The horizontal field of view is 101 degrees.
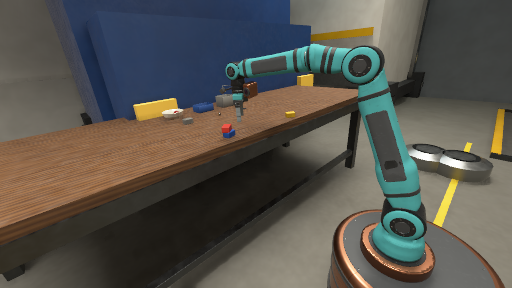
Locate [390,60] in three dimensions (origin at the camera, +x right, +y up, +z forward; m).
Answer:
(2.764, 1.716, 4.389)

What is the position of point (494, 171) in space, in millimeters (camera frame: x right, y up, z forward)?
(2460, -284, 2203)

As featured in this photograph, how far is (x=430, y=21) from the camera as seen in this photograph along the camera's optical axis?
501.6 cm

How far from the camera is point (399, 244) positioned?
78.9cm

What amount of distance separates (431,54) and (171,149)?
6.615 m

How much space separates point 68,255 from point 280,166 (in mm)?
2001

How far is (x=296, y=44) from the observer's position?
8.593ft

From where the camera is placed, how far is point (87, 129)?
1.427 meters

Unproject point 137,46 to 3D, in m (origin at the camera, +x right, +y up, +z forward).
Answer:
(-0.832, 0.685, 1.500)

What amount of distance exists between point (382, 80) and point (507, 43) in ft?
20.212

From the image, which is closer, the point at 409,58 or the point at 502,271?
the point at 502,271

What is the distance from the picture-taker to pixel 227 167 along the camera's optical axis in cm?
107.4

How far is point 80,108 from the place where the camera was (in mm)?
3015

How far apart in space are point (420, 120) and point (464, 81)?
7.762ft

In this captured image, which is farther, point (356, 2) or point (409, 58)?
point (409, 58)

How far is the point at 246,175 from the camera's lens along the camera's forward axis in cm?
240.7

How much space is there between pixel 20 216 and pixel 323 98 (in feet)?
6.361

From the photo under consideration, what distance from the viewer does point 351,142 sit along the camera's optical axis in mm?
2308

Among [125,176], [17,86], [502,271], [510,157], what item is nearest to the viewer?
[125,176]

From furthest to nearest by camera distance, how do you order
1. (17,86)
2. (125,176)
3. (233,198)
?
(17,86), (233,198), (125,176)

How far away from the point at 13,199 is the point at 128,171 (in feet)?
1.107

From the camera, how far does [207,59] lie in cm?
187.9

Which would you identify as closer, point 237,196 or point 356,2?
point 237,196
